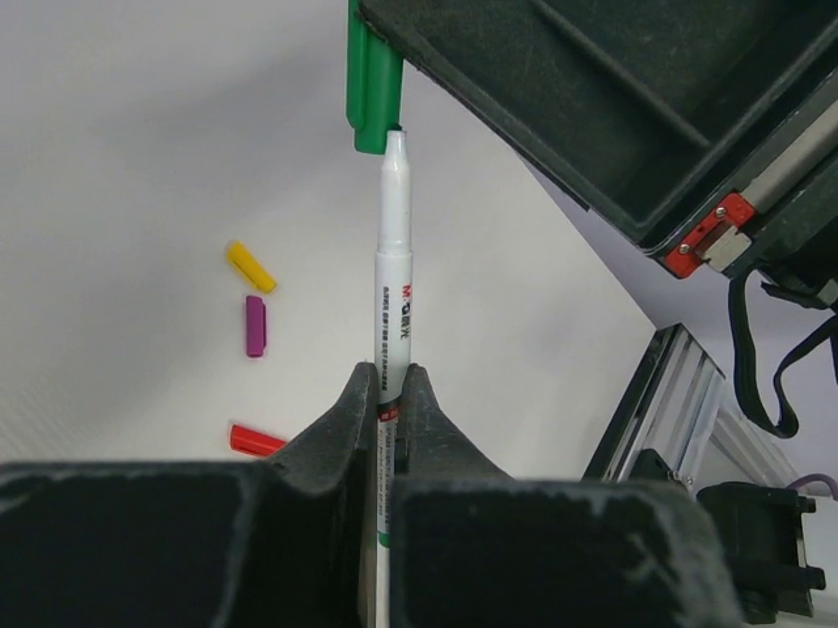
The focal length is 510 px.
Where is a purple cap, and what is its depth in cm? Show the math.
Pixel: (254, 306)
Opposite edges: (255, 296), (255, 356)
Size in pixels = 356 - 296 = 60 px
Real size ≈ 4.2 cm
Distance from the camera = focal length × real size / size in pixels = 510 × 4.2 / 60 = 35.7 cm
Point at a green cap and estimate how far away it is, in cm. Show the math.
Pixel: (373, 64)
Opposite edges: (348, 76), (401, 78)
Size in pixels = √((401 - 348)² + (78 - 76)²) = 53 px
Real size ≈ 1.3 cm
Distance from the camera = focal length × real size / size in pixels = 510 × 1.3 / 53 = 12.5 cm
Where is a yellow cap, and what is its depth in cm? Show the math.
Pixel: (240, 258)
Opposite edges: (228, 246), (272, 290)
Size in pixels = √((272 - 228)² + (290 - 246)²) = 62 px
Real size ≈ 4.2 cm
Distance from the camera = focal length × real size / size in pixels = 510 × 4.2 / 62 = 34.5 cm
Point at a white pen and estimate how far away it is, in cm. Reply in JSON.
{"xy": [394, 258], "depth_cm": 12.8}
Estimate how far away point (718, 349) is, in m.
0.630
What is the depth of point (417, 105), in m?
0.519
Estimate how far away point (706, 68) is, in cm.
11.1
